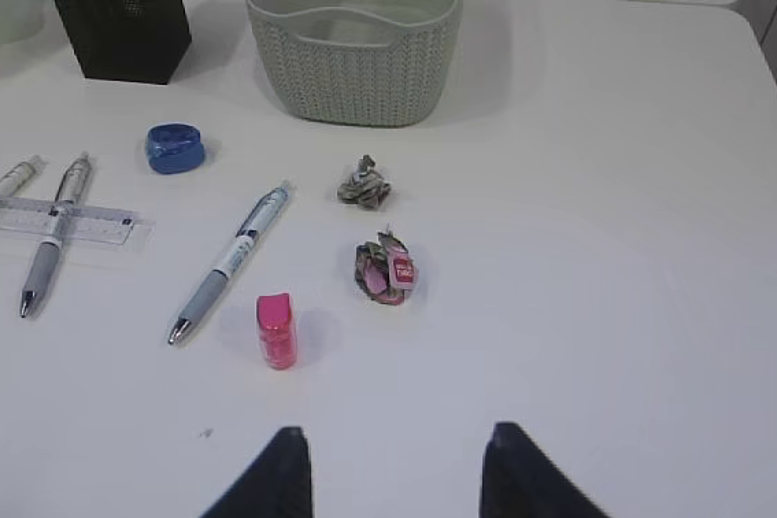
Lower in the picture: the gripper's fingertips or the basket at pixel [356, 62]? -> the gripper's fingertips
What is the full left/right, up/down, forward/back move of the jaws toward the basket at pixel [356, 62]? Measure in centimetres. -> 1.8 cm left, 3.1 cm up and 40.1 cm forward
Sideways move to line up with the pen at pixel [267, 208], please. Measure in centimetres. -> 8.0 cm left
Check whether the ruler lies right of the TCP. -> no
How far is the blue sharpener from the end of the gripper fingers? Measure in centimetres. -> approx. 41.5 cm
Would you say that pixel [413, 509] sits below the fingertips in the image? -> yes
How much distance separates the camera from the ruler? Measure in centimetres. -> approx. 45.3 cm
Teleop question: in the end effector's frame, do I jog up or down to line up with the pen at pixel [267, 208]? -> down
